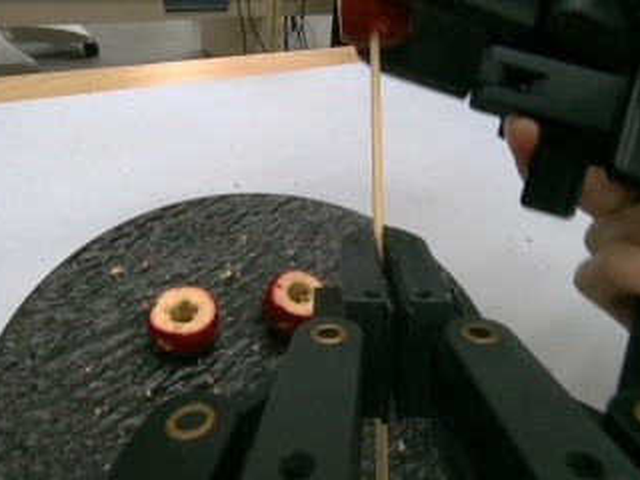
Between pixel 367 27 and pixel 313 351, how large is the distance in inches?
4.11

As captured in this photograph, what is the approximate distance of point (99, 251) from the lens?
0.698ft

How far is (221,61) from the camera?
477mm

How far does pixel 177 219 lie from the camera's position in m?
0.239

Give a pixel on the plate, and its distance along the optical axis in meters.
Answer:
(61, 331), 0.182 meters

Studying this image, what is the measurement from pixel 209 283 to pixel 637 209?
0.181 m

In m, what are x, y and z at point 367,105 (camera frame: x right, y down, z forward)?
(0.047, -0.133, 0.427)

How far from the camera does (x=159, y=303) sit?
0.187 metres

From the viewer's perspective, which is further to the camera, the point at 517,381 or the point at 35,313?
the point at 35,313

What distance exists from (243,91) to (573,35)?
1.128ft

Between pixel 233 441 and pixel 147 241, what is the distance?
18.8 centimetres

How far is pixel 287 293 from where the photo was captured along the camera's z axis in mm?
200

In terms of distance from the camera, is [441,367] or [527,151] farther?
[527,151]

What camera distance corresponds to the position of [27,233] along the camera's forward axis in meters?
0.243

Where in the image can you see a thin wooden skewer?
(375,141)

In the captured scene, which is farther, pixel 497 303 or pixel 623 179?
pixel 497 303

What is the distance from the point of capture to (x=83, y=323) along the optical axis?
0.188m

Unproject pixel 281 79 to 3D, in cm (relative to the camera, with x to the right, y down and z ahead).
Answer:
(-3.9, -16.4, 44.2)

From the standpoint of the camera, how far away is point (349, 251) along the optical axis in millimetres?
94
